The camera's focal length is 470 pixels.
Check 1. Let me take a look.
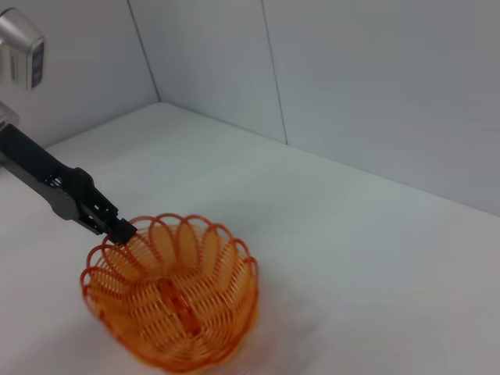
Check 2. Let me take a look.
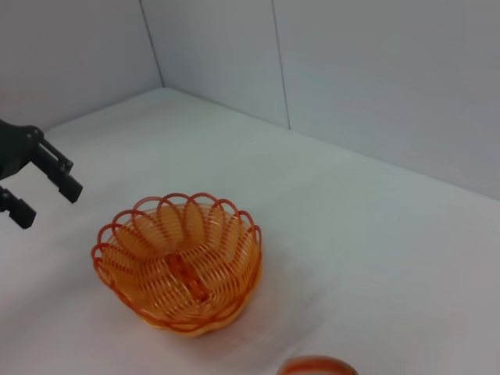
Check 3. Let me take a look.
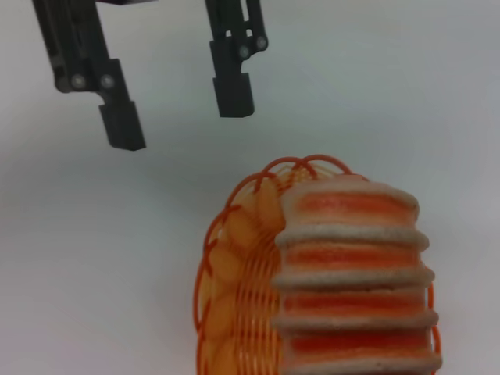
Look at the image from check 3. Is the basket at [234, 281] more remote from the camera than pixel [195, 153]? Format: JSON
{"answer": false}
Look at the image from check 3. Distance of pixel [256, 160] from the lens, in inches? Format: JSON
{"answer_in": 12.9}
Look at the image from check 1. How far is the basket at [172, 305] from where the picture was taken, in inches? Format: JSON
{"answer_in": 16.3}
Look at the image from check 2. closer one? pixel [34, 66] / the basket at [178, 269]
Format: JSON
{"answer": "basket at [178, 269]"}
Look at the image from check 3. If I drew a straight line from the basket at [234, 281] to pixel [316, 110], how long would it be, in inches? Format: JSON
{"answer_in": 5.9}
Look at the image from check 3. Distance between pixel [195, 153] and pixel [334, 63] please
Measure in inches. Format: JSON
{"answer_in": 5.4}
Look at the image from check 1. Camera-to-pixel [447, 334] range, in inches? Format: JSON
{"answer_in": 13.9}
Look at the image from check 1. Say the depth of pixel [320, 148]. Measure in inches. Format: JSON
{"answer_in": 23.9}
